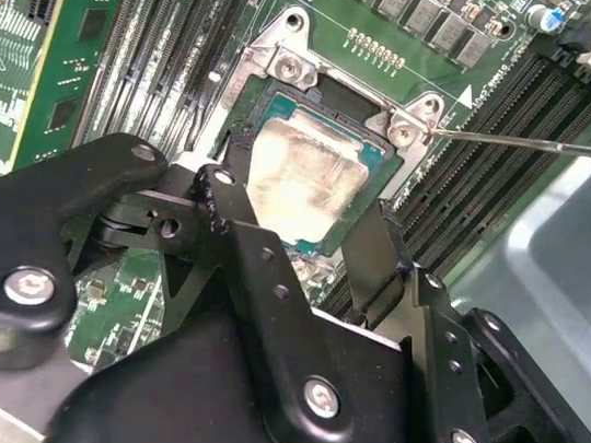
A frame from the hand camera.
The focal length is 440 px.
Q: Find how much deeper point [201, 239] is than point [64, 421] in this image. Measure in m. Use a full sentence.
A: Point [201, 239] is more remote from the camera than point [64, 421] by 0.054 m.
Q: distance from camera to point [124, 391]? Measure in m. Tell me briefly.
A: The scene depth at point [124, 391] is 0.055 m.
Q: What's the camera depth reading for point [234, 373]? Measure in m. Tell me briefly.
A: The camera's distance to point [234, 373] comes out to 0.066 m.
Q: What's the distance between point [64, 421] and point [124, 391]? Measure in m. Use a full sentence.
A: The actual distance between point [64, 421] and point [124, 391] is close to 0.007 m.
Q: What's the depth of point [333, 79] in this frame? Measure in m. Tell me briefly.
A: The picture puts point [333, 79] at a depth of 0.144 m.
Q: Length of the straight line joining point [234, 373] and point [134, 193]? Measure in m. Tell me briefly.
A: Between point [234, 373] and point [134, 193], the distance is 0.049 m.
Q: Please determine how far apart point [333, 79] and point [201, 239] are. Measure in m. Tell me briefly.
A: Straight-line distance, point [333, 79] to point [201, 239]: 0.074 m.
